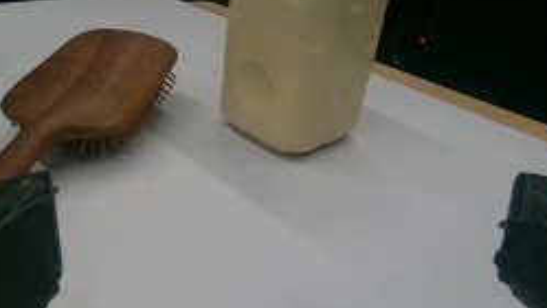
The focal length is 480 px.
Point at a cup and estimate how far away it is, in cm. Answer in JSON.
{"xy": [306, 9], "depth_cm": 26.6}
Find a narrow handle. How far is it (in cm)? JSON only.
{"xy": [16, 159], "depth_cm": 23.6}
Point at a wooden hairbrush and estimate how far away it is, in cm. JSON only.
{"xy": [80, 106], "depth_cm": 26.8}
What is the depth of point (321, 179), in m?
0.30
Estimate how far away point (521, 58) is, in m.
1.51
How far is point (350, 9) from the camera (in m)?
0.27
